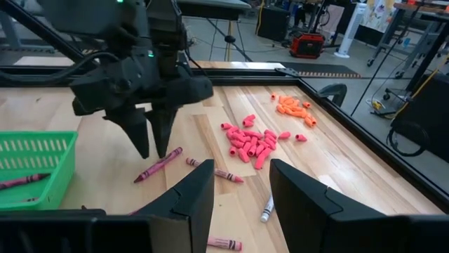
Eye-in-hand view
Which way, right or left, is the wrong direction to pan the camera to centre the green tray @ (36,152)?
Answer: right
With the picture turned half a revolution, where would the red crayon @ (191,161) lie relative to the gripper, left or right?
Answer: right
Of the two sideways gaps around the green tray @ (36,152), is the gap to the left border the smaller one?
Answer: yes
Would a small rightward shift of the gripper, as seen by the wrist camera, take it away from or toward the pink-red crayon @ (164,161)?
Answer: away from
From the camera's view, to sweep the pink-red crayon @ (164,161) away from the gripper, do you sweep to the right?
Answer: no
